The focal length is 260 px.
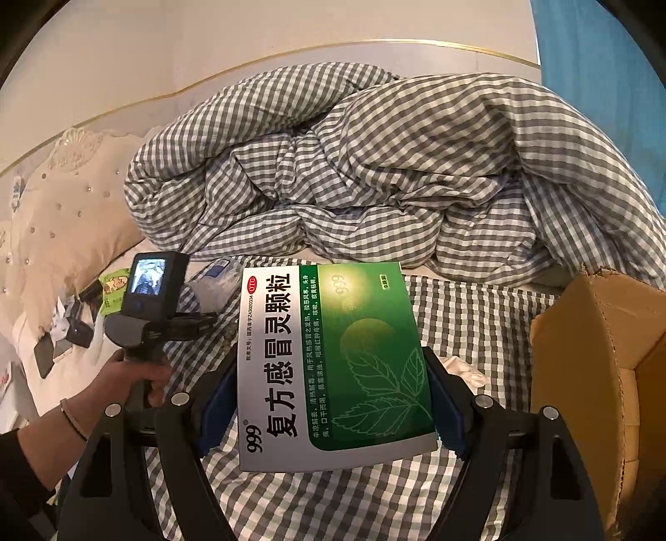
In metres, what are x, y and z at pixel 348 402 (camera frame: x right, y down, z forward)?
(0.005, 0.045, 0.087)

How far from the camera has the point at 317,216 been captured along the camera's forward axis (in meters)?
0.464

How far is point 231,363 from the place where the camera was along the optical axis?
0.307 feet

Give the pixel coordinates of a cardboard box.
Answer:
[603, 383]

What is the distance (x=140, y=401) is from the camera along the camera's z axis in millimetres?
195

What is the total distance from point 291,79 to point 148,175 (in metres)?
0.333

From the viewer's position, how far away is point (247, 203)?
0.507m

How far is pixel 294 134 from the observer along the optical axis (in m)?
0.472

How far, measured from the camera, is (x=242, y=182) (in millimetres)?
469

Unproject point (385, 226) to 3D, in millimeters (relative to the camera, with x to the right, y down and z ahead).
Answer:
(88, -90, 422)

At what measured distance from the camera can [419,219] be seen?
15.80 inches

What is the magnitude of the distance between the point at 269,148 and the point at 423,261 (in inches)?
14.22

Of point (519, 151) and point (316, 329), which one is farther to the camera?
point (519, 151)

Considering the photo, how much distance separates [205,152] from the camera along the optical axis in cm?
39.5

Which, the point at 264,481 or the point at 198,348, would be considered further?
the point at 198,348

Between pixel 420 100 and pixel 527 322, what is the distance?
1.203 feet

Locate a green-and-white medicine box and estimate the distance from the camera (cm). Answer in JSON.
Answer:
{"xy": [333, 362], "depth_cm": 9.5}

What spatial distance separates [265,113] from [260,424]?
1.532 ft

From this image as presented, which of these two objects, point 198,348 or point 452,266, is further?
point 452,266
